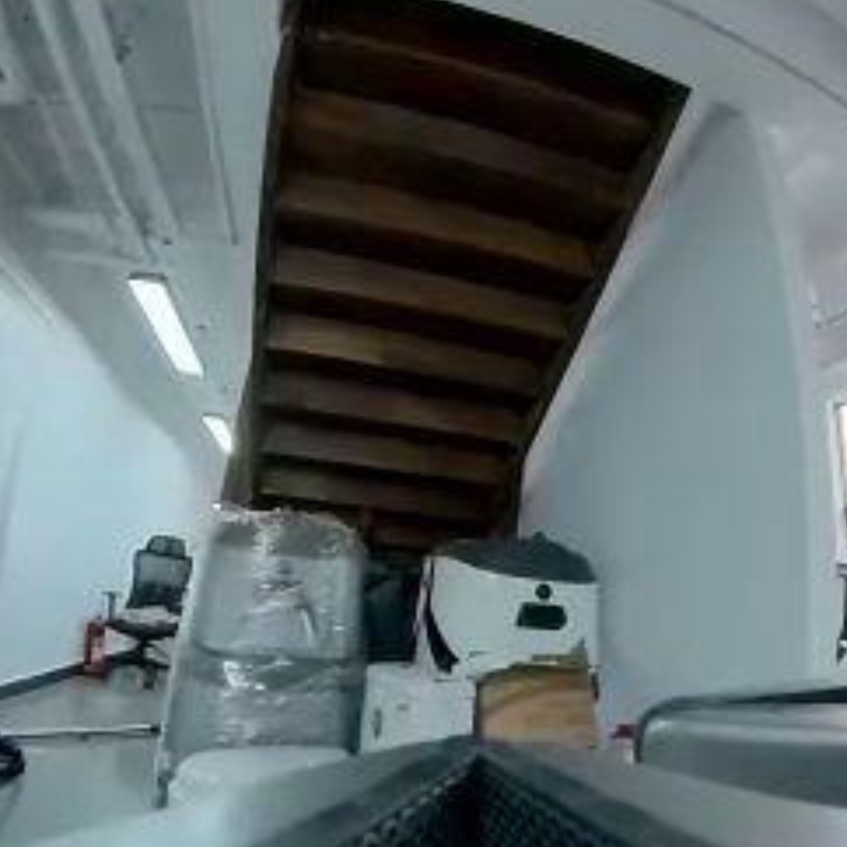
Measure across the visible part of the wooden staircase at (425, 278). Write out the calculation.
Actual size: about 129.0 cm
Edge pixels: (260, 216), (578, 337)
Size in the image = sqrt((578 - 260)^2 + (337 - 216)^2) = 340 px
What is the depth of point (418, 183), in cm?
171.7
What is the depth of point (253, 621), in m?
1.417
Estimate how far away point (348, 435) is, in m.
2.437
